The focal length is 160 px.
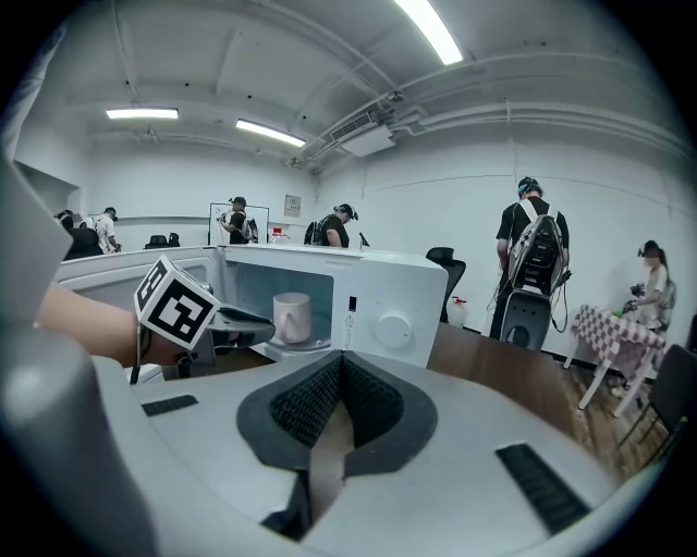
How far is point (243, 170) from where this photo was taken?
2902 mm

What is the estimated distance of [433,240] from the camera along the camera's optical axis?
2186 mm

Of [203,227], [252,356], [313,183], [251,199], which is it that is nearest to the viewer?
[252,356]

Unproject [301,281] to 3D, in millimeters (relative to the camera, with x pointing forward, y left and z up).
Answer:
(538, 155, -22)

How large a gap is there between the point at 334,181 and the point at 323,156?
0.632m

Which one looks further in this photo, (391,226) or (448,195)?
(391,226)

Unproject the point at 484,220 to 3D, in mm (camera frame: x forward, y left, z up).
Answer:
(1664, -1713, 683)

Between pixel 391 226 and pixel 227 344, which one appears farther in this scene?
pixel 391 226

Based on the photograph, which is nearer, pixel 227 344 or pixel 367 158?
pixel 227 344

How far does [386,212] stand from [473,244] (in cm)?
149.1

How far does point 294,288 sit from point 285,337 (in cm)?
25.5

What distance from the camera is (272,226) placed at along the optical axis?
3.663 m

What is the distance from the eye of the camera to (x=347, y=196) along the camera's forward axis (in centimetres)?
334.3

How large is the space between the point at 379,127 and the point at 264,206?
2886mm

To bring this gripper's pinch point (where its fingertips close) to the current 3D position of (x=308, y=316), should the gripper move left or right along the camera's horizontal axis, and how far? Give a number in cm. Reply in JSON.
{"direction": "left", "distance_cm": 7.6}

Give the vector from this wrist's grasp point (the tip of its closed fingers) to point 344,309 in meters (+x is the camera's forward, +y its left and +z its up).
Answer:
(0.123, -0.003, 0.004)

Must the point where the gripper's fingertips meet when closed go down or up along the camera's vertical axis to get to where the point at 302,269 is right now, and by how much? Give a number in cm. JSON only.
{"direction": "up", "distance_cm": 6.1}

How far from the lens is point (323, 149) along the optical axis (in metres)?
2.861

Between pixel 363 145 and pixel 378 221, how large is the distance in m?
1.361

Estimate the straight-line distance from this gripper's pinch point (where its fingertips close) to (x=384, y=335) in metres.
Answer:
0.072

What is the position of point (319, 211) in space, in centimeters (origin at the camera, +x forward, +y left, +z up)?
(406.6, 72.1, 163.0)

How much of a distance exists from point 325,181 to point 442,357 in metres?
4.421

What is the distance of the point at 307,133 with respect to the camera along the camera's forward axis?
2.477 meters

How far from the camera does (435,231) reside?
7.084ft

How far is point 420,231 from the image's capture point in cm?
231.8

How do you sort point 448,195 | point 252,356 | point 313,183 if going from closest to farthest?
point 252,356 → point 448,195 → point 313,183

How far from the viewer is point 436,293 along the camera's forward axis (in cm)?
15.4
